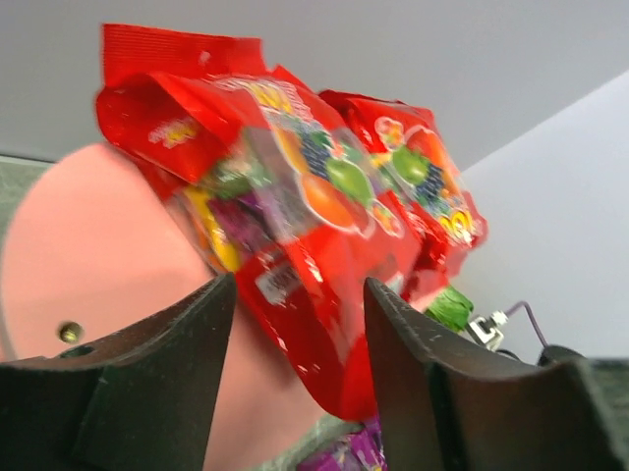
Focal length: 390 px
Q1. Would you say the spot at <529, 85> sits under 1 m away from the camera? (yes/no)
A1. yes

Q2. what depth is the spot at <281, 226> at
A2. about 0.163 m

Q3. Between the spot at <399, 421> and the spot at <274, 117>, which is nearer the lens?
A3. the spot at <399, 421>

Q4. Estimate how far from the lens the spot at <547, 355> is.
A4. about 0.488 m

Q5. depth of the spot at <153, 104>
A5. about 0.173 m

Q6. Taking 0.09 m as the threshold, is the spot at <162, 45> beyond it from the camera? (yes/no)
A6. yes

